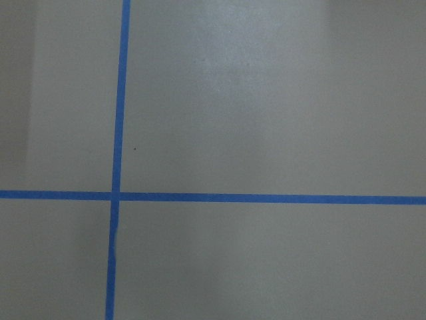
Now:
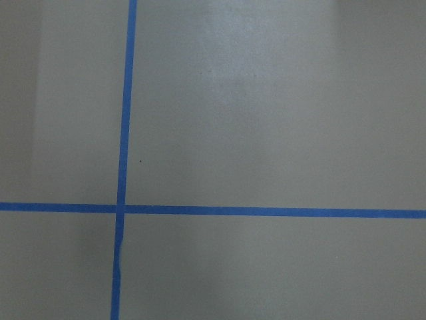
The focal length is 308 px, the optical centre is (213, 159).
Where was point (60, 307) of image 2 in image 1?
[56, 293]
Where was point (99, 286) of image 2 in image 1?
[94, 272]
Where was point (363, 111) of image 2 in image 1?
[355, 99]
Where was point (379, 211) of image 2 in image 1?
[371, 197]
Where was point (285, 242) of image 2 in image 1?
[278, 228]
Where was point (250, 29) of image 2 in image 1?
[243, 19]
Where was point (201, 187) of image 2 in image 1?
[195, 175]
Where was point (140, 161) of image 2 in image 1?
[135, 148]
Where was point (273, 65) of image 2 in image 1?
[266, 54]
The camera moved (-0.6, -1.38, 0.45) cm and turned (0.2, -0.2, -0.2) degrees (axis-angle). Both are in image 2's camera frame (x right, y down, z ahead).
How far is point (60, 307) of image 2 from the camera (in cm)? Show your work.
Match in image 1: (56, 293)
Lens distortion: small
Without the rotation = (56, 293) rotated by (-0.2, 0.2, 0.2) degrees = (57, 293)
Shift in y = 293 − 307 = -14 px
Pixels from centre = 293 − 159 = 134 px
Depth = (focal length × move down − pixels from centre × move ahead) ÷ shift = (308 × (-1.38) − 134 × 0.45) ÷ (-14) = (-425.04 − 60.3) ÷ (-14) = -485.34 ÷ (-14) = 34.7 cm
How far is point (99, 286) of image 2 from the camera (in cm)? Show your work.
Match in image 1: (94, 272)
Lens distortion: small
Without the rotation = (94, 272) rotated by (-0.2, 0.2, 0.2) degrees = (95, 273)
Shift in y = 273 − 286 = -13 px
Pixels from centre = 273 − 159 = 114 px
Depth = (focal length × move down − pixels from centre × move ahead) ÷ shift = (308 × (-1.38) − 114 × 0.45) ÷ (-13) = (-425.04 − 51.3) ÷ (-13) = -476.34 ÷ (-13) = 36.6 cm
